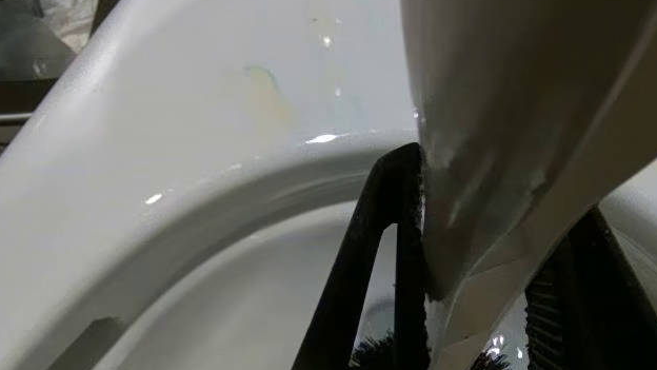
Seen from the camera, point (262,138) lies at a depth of 0.240 m.
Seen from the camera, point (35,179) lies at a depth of 0.240 m.
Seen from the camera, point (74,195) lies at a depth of 0.238 m.
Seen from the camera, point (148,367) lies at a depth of 0.299 m.
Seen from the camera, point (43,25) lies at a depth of 0.487 m.
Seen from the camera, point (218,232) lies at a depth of 0.265 m.
